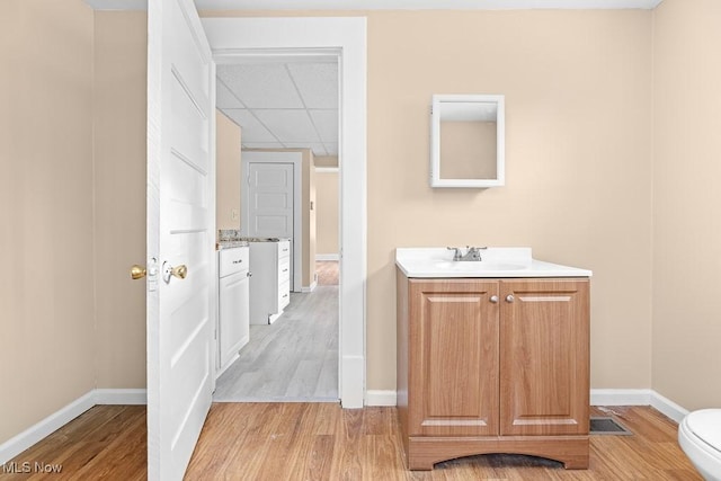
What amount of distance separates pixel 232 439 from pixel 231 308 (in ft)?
4.46

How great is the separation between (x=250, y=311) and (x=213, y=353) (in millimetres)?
2180

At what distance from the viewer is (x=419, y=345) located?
6.02 ft

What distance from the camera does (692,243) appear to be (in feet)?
7.17

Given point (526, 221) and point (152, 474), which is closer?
point (152, 474)

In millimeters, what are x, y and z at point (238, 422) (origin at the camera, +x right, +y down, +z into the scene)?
(-618, 923, 2256)

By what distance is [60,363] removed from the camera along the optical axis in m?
2.23

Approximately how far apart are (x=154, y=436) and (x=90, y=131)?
1792 millimetres

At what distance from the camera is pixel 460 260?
2.37 metres

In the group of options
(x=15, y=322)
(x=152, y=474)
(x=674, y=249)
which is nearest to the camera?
(x=152, y=474)

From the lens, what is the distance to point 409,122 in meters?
2.50

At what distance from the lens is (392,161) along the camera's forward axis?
250 cm

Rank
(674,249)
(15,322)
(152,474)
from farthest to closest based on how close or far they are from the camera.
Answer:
(674,249) > (15,322) > (152,474)

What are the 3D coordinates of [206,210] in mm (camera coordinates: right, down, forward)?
(-815, -161, 2363)

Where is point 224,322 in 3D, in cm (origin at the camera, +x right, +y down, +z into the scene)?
(-95, 58, 313)

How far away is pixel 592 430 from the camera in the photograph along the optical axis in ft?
7.16

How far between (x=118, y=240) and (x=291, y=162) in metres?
4.50

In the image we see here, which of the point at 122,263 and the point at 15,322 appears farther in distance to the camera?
the point at 122,263

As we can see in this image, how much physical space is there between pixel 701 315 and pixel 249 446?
2211 millimetres

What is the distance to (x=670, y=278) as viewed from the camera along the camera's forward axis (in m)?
2.35

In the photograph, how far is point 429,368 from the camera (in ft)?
6.03

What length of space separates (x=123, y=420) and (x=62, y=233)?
1.00 meters
